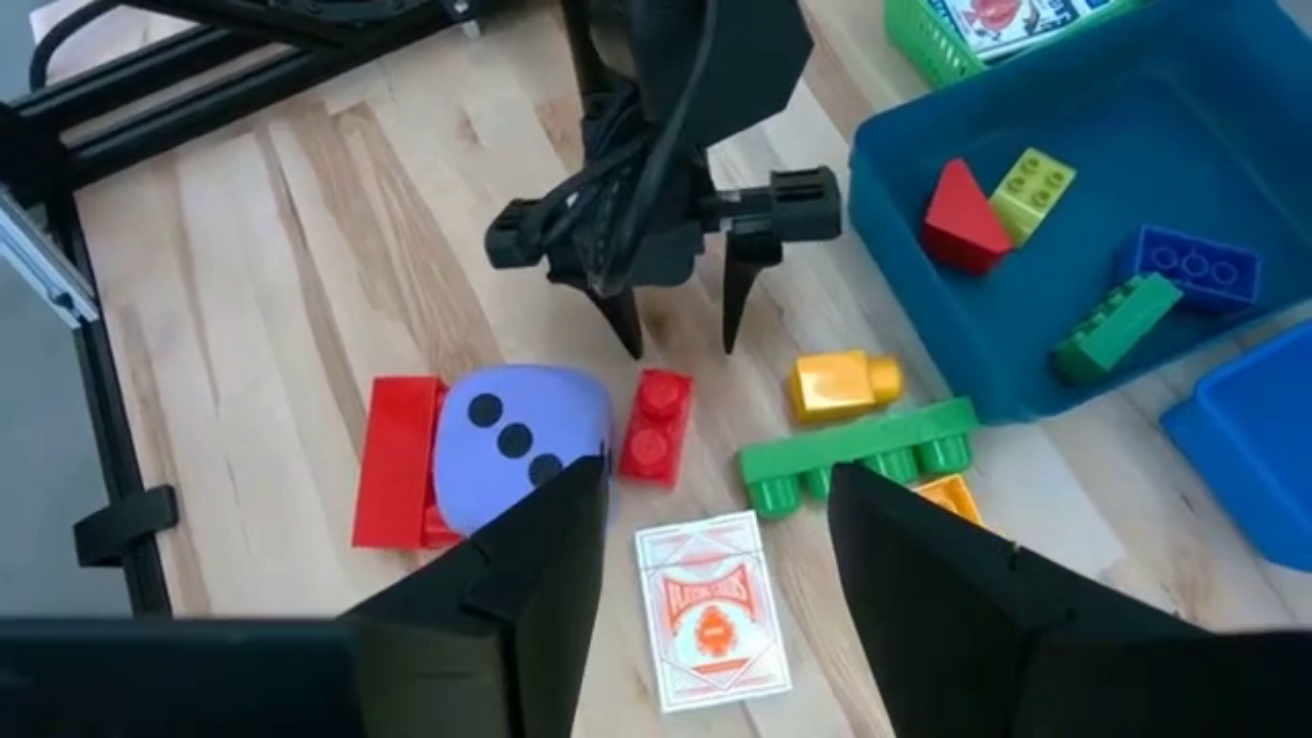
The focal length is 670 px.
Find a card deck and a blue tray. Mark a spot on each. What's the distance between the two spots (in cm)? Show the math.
Card deck: at (712, 622), depth ≈ 34.2 cm
Blue tray: at (1163, 101), depth ≈ 43.1 cm
Offset across the image ≈ 43.1 cm
Depth offset = 43.1 - 34.2 = 8.9 cm
Total distance = sqrt(offset across the image^2 + depth offset^2) = sqrt(43.1^2 + 8.9^2) = 44.0 cm
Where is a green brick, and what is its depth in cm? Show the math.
Location: (1140, 300)
Edges: (1097, 309), (1133, 345)
Size in pixels = sqrt((1133 - 1097)^2 + (345 - 309)^2) = 51 px
True size ≈ 2.6 cm
Depth = focal length * true size / size in pixels = 670 * 2.6 / 51 = 34.2 cm
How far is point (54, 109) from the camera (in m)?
0.468
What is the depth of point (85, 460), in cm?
41.0
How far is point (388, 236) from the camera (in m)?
0.443
